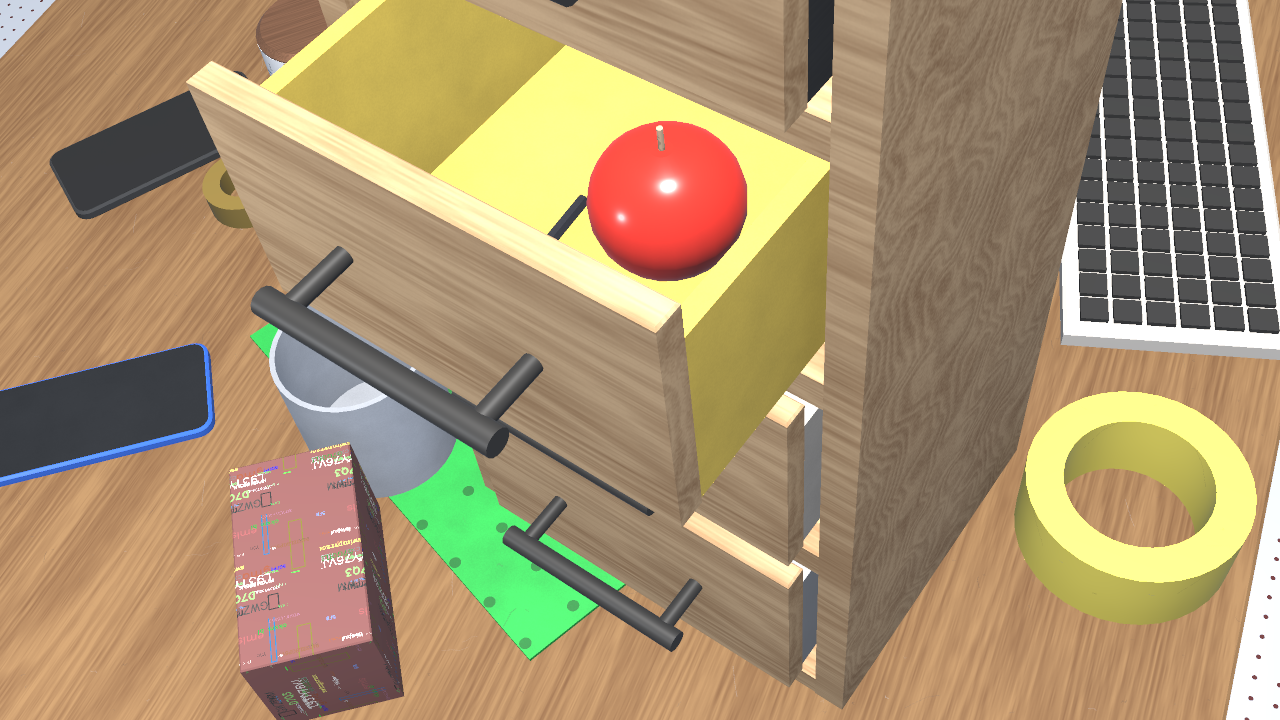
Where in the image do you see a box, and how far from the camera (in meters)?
(312,585), 0.711 meters

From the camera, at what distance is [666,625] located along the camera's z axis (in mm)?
671

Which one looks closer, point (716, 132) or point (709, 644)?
point (716, 132)

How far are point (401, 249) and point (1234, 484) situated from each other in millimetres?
479

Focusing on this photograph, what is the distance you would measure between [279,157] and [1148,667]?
51.0cm

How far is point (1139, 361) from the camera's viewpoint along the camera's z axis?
83.1 centimetres

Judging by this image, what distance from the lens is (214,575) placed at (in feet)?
2.63

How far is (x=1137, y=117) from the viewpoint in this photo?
925 millimetres

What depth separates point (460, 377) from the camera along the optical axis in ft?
1.64

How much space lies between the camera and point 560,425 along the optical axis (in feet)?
1.56

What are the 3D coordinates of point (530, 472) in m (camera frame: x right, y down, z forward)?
(-0.056, 0.057, 0.720)

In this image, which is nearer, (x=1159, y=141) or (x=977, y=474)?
(x=977, y=474)

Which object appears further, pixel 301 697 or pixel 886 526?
pixel 301 697

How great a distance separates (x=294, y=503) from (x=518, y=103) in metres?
0.27

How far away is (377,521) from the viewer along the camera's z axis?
0.80 m

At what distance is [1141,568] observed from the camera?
0.70 meters

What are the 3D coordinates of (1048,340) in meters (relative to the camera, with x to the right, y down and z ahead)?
(0.245, -0.012, 0.846)

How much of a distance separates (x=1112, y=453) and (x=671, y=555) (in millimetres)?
267
